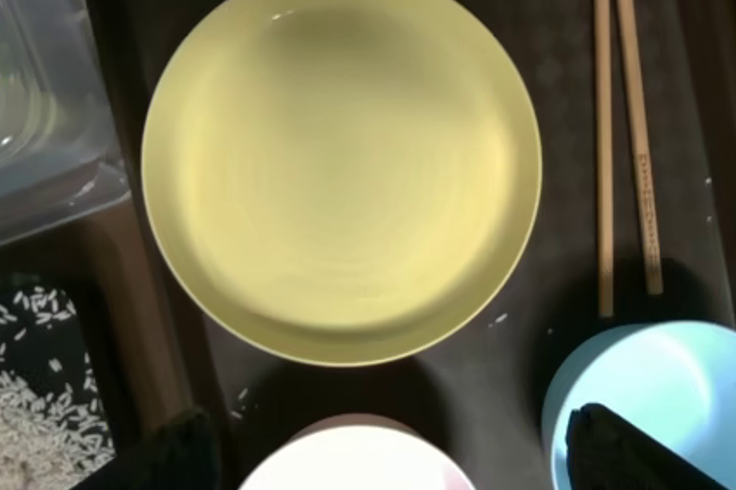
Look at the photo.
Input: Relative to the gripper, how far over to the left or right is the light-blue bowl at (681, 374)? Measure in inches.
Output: right by 6.1
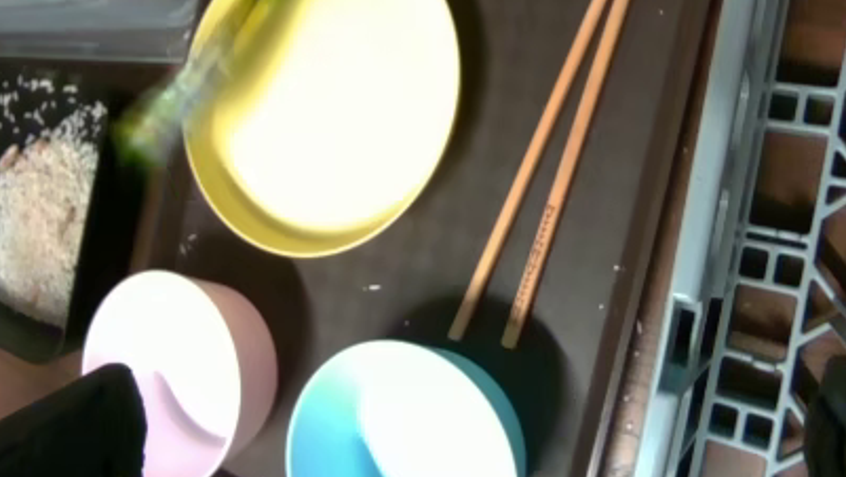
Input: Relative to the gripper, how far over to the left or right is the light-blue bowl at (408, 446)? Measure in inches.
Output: left by 1.2
